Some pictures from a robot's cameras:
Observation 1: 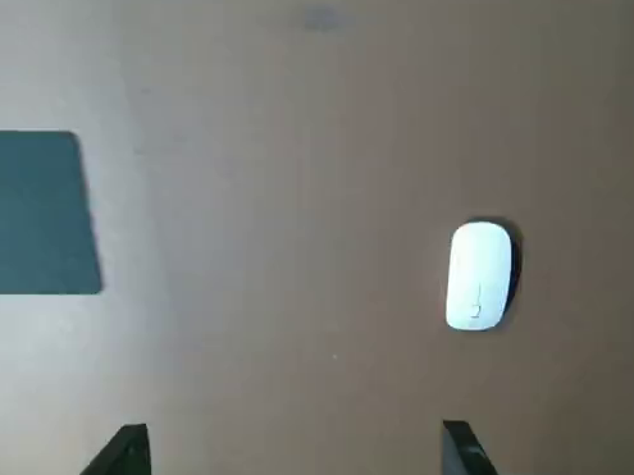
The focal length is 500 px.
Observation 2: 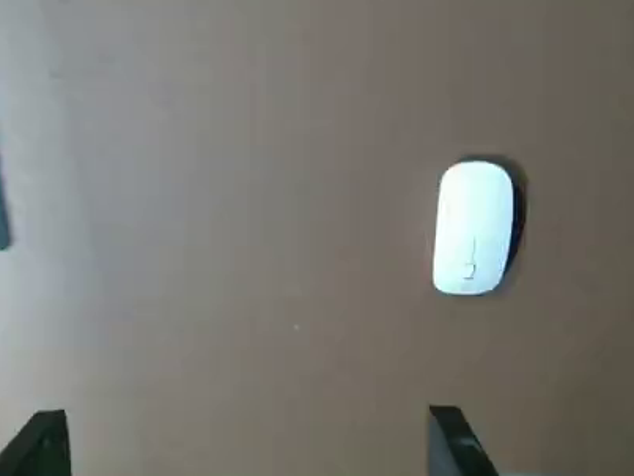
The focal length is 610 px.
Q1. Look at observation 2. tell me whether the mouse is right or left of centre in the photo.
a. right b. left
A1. a. right

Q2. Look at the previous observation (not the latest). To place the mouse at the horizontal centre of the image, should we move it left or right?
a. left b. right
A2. a. left

